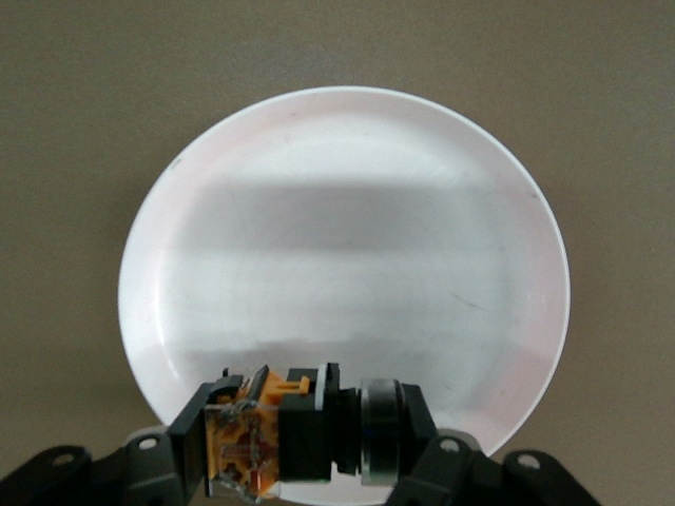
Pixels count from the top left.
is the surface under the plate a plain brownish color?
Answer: yes, it's plain brownish
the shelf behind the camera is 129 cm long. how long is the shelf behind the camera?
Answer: the shelf is 129 cm long.
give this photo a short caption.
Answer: gripper holding a small orange and black part over a white plate
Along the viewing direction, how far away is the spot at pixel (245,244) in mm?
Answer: Roughly 176 millimeters.
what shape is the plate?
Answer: the plate is round.
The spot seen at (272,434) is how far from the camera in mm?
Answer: Roughly 127 millimeters.
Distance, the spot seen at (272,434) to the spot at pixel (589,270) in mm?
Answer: Roughly 154 millimeters.
